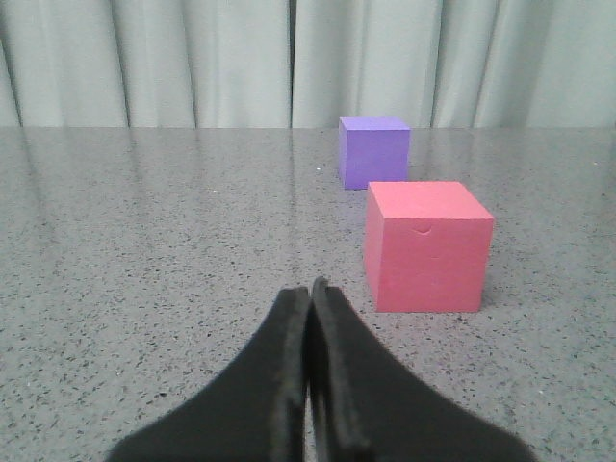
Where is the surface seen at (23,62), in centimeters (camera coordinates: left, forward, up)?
(38.4, 64.5, 20.2)

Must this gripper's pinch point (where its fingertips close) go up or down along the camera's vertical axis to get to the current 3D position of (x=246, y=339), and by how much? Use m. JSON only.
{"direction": "down", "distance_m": 0.035}

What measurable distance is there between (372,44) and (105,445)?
596 mm

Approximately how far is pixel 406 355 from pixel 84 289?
7.77 inches

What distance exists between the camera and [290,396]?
6.7cm

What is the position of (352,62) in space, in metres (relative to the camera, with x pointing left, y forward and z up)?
(-0.063, 0.680, 0.214)

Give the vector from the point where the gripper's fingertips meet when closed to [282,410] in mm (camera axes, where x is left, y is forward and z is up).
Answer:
(3, -53, 7)

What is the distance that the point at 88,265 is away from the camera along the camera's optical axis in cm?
32.3

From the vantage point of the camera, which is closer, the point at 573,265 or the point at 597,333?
the point at 597,333

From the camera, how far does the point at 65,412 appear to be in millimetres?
206

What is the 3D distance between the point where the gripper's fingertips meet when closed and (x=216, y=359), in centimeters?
13.7

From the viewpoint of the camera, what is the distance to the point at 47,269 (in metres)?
0.317

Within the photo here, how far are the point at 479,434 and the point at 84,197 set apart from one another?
44.3cm

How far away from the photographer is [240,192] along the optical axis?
0.457 metres

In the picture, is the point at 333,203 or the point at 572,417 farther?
the point at 333,203

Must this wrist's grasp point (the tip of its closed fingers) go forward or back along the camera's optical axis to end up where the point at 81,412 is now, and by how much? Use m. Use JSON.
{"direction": "forward", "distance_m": 0.090}

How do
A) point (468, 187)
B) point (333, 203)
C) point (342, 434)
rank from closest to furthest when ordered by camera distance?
point (342, 434) < point (333, 203) < point (468, 187)

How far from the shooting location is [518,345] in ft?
0.830

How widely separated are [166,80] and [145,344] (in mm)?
491

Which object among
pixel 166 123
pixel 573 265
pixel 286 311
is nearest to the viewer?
pixel 286 311

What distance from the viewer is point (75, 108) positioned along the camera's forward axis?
0.667 metres

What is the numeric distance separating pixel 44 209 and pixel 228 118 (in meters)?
0.331

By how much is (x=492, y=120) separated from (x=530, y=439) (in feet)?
1.952

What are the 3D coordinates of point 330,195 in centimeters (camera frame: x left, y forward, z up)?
(-2.1, 44.9, 1.5)

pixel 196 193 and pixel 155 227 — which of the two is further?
pixel 196 193

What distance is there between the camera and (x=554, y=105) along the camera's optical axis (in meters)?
0.718

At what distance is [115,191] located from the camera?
45.2 cm
